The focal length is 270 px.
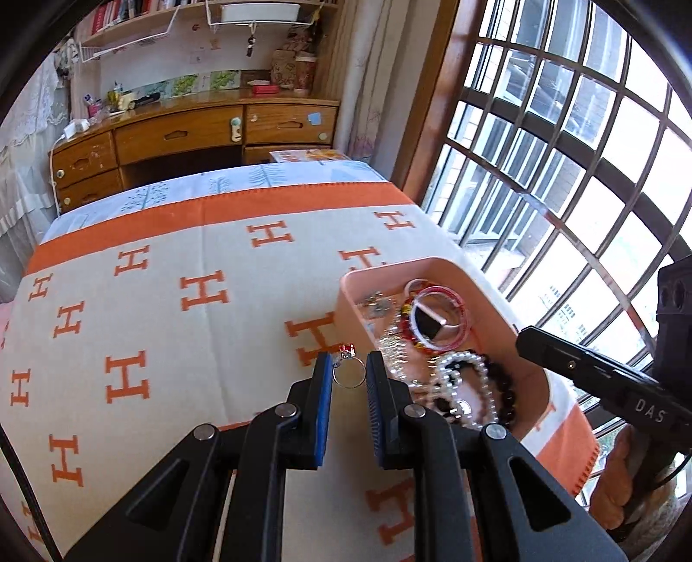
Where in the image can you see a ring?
(348,377)

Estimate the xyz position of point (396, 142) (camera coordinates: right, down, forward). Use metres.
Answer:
(0.182, -0.527, 0.810)

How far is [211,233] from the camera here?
28.3cm

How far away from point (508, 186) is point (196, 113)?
3.208 ft

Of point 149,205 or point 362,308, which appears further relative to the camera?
point 149,205

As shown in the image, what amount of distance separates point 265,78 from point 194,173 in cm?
66.6

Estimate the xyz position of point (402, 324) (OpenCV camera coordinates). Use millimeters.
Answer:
(48, 25, 215)

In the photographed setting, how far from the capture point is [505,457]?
52mm

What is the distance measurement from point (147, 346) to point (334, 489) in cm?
18.5

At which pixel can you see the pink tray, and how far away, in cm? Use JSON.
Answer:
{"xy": [437, 265], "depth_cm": 25.0}

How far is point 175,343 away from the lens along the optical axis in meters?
0.19

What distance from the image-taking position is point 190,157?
759 mm

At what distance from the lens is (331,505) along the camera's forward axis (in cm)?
13.2

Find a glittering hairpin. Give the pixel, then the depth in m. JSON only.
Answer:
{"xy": [392, 350], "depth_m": 0.202}

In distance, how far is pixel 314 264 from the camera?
27.6cm

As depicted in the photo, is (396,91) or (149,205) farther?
(396,91)

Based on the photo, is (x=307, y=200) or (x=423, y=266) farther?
(x=307, y=200)

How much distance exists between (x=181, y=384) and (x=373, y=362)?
15.2 cm

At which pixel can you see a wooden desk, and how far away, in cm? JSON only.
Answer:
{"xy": [182, 138], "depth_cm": 67.6}

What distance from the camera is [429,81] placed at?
58.0cm

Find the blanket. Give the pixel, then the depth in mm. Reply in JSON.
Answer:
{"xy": [173, 329], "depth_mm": 195}

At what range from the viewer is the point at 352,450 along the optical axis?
0.530 feet

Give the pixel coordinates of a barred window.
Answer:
[562,173]
